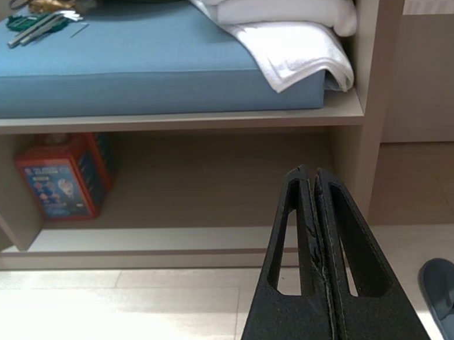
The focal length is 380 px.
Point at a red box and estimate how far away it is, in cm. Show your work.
Pixel: (57, 166)
Edge pixels: (46, 141), (79, 219)
Size in the image = sqrt((79 - 46)^2 + (219 - 141)^2) = 85 px
Actual size ≈ 20.9 cm
Distance = focal length * actual size / size in the image = 380 * 20.9 / 85 = 93.4 cm
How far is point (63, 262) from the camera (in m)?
0.935
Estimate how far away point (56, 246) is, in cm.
91.8
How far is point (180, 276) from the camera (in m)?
0.935
